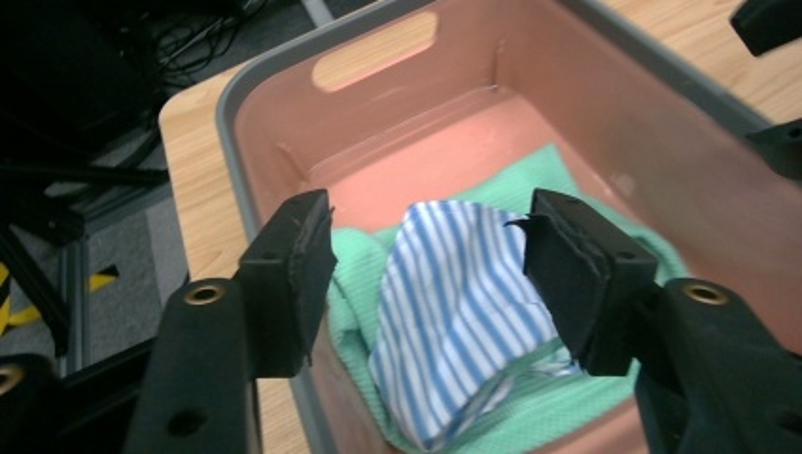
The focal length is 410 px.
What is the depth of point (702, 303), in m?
0.068
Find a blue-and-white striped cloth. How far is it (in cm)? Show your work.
Location: (464, 313)
Opposite edges: (418, 203), (482, 413)
Size in pixels = sqrt((482 - 418)^2 + (413 - 203)^2) = 220 px
Actual size ≈ 10.0 cm
Distance from the camera = focal length * actual size / size in pixels = 410 * 10.0 / 220 = 18.6 cm
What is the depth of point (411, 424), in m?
0.169
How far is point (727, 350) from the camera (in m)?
0.058
